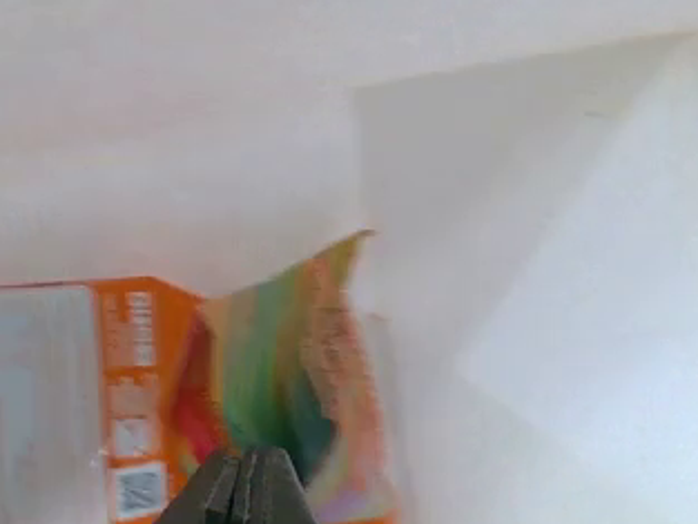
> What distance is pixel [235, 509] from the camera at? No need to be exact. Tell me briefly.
Approximately 11 cm.
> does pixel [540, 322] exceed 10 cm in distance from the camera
yes
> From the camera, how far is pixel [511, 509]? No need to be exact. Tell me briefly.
Roughly 22 cm from the viewpoint.
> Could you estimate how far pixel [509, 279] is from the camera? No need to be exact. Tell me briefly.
Close to 23 cm.
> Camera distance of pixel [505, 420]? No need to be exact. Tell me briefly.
Depth: 23 cm.
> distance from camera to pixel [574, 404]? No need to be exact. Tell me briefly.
Close to 23 cm.
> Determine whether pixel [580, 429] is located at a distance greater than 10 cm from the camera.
yes
